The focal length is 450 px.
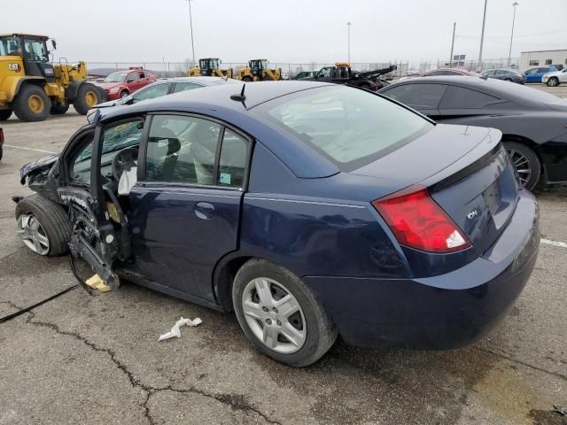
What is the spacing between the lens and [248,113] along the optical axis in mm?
2500

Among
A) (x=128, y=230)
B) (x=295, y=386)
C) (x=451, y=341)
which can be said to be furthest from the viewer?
(x=128, y=230)

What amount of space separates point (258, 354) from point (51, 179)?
2.47 m

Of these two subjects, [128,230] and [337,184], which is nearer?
[337,184]

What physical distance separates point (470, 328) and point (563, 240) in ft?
8.86

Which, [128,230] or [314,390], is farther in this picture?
[128,230]

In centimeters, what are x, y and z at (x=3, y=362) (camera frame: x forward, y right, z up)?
(274, -170, -92)

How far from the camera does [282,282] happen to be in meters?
2.28

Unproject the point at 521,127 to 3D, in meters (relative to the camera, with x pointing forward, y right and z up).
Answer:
(5.01, 2.65, 0.94)

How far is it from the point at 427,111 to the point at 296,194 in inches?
165

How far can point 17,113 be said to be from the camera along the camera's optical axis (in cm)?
1686

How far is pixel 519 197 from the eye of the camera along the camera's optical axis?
8.60 feet

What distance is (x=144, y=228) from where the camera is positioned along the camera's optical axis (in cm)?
294

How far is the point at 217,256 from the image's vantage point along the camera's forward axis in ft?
8.34

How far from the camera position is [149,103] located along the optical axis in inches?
118

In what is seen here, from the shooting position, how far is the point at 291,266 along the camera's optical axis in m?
2.19

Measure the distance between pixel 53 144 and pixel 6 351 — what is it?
33.0ft

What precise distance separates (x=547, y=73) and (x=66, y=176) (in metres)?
37.4

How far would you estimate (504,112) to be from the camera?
5184 mm

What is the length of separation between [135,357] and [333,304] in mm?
1338

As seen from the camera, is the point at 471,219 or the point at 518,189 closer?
the point at 471,219

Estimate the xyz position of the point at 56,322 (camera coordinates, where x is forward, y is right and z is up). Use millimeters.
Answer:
(3148, -1594, -774)

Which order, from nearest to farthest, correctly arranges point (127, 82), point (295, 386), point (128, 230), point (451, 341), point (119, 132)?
1. point (451, 341)
2. point (295, 386)
3. point (128, 230)
4. point (119, 132)
5. point (127, 82)
